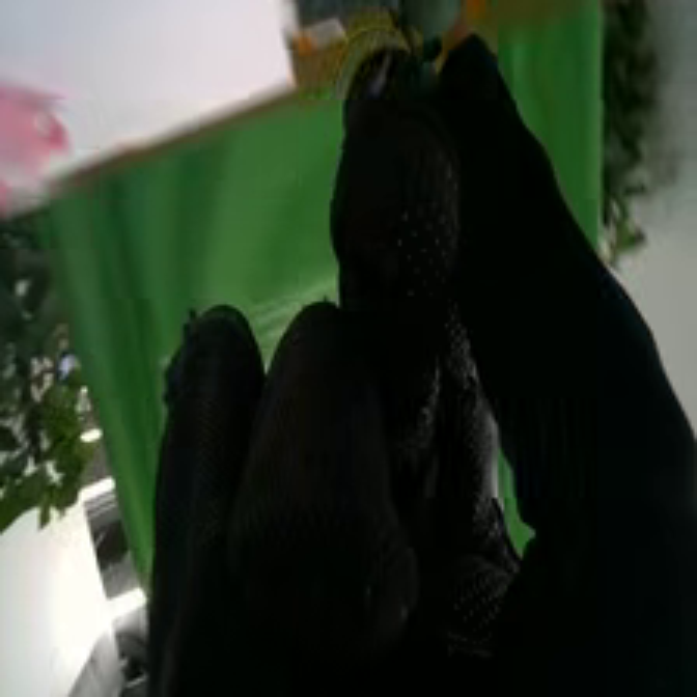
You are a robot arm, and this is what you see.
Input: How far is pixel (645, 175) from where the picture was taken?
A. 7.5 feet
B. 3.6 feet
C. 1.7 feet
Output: A.
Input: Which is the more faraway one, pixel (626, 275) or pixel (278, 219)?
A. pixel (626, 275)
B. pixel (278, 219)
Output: A.
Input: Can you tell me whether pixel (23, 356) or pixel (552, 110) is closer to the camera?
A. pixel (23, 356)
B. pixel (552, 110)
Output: B.
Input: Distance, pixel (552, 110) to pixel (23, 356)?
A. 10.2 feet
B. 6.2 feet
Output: A.
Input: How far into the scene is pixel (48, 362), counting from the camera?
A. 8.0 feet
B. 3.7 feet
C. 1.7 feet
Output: A.
